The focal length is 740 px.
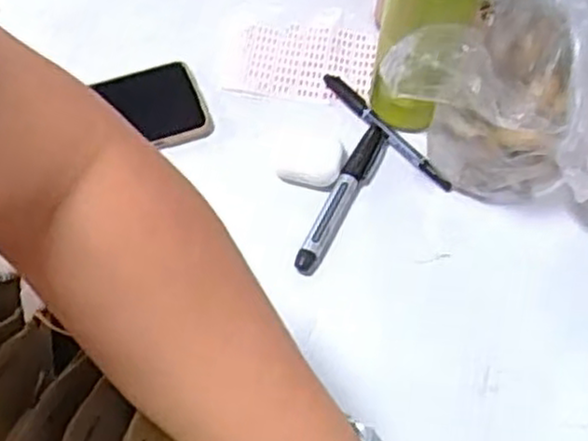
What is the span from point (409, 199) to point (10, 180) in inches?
14.49

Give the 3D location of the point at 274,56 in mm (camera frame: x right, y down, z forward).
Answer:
(-18, -148, 660)

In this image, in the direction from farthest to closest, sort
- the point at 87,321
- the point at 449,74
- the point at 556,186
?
the point at 556,186 > the point at 449,74 > the point at 87,321

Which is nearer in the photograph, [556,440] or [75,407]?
[75,407]

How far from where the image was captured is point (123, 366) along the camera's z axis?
314 mm

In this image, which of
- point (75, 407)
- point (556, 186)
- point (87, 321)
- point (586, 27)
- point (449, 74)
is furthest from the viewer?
point (556, 186)

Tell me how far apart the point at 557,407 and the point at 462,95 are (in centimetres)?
22.1

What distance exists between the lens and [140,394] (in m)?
0.322

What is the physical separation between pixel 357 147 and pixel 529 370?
0.699 feet

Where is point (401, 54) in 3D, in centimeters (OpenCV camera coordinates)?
(7.0, -10.8, 47.8)

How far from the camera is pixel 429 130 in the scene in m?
0.612

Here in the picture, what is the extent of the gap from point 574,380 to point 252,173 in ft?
0.914

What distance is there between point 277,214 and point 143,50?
0.305 meters

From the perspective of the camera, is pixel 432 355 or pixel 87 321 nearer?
pixel 87 321

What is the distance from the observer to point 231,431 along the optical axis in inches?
12.31

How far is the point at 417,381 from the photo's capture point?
0.518 m

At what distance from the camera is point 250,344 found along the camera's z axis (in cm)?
30.8

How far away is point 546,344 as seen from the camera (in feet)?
1.735

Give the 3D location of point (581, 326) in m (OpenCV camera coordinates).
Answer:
(0.205, 0.075, 0.534)

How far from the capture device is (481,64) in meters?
0.490

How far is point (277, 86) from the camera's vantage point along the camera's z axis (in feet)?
2.130

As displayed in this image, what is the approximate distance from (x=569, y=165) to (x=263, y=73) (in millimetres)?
273
